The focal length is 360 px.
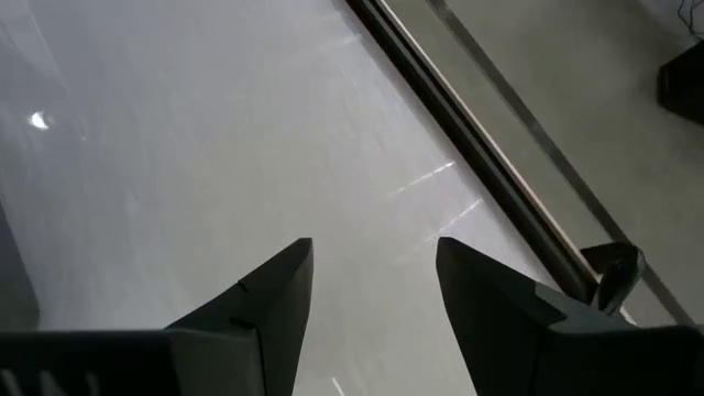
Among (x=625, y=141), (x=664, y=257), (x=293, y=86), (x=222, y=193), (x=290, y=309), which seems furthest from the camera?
(x=625, y=141)

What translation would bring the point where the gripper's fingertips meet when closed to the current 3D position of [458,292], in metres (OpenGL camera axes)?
(0.017, -0.006, 0.016)

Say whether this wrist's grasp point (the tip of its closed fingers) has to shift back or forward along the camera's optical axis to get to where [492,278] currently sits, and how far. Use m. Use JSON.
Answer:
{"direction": "back", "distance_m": 0.029}

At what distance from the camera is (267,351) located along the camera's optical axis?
6.1 cm

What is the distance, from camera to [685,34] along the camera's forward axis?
2.092 metres

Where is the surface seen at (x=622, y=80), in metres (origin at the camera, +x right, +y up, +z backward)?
(1.385, 0.597, -1.820)

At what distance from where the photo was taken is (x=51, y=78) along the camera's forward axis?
269 millimetres

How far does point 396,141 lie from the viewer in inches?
12.73

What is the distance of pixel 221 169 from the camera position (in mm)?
276

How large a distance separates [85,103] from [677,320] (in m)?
1.939

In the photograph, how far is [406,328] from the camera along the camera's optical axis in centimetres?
26.8

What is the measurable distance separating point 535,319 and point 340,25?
1.153 feet

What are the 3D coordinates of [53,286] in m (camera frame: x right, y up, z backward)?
(-0.188, -0.056, -0.224)

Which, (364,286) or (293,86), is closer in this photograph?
(364,286)

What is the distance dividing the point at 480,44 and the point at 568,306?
6.081 feet

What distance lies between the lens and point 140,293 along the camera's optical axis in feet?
0.770

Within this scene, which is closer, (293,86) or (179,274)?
(179,274)

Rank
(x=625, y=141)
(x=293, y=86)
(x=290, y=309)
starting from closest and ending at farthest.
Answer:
(x=290, y=309)
(x=293, y=86)
(x=625, y=141)

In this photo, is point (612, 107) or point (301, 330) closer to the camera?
point (301, 330)

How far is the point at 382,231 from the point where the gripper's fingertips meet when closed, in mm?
182

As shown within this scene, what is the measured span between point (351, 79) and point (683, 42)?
2.693 metres

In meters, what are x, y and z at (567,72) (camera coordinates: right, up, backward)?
(1.058, 0.615, -1.748)

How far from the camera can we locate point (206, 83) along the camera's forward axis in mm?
298

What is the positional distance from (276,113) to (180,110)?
0.075m

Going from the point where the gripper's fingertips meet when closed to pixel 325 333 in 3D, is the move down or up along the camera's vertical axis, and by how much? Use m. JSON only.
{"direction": "down", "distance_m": 0.077}

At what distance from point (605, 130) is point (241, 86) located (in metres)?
1.889

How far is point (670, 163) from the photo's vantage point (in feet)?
5.569
